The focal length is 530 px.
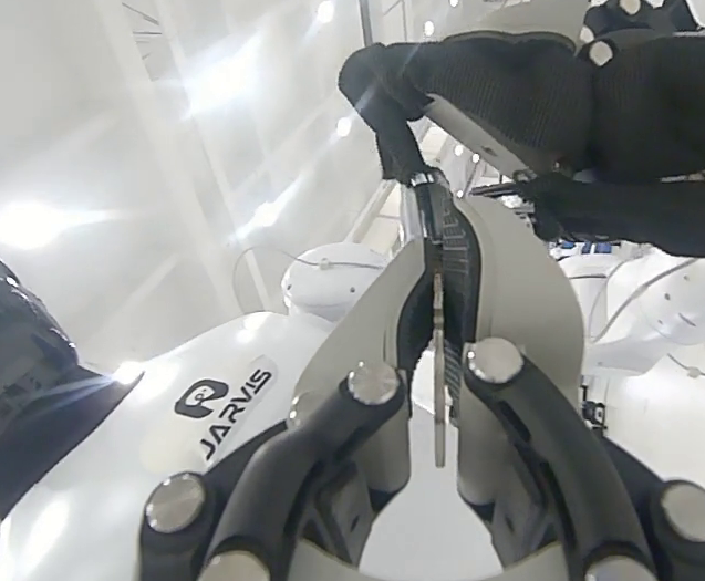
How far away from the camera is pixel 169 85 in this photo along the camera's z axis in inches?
149.57

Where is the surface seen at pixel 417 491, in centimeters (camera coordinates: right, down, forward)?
(5.0, 14.0, 38.2)

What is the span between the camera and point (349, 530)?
88 millimetres

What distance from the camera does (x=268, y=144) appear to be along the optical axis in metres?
4.611

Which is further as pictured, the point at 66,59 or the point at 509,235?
the point at 66,59

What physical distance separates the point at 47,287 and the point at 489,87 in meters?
3.815

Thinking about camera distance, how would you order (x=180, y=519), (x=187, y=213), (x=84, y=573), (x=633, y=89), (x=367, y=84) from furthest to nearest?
1. (x=187, y=213)
2. (x=84, y=573)
3. (x=367, y=84)
4. (x=633, y=89)
5. (x=180, y=519)

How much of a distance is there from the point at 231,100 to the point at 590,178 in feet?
14.524

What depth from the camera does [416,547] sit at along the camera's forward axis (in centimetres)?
36.0

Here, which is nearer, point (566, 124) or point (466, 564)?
point (566, 124)

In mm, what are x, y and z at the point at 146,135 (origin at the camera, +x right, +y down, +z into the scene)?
(-1389, -1076, 3745)

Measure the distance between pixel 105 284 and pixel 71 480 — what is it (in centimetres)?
368.3

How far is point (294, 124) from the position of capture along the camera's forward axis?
4.800 meters

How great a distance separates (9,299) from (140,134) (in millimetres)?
3581

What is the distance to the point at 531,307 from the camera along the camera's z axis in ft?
0.330

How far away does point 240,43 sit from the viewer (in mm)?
4146

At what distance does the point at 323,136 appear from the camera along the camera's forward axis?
5129 millimetres
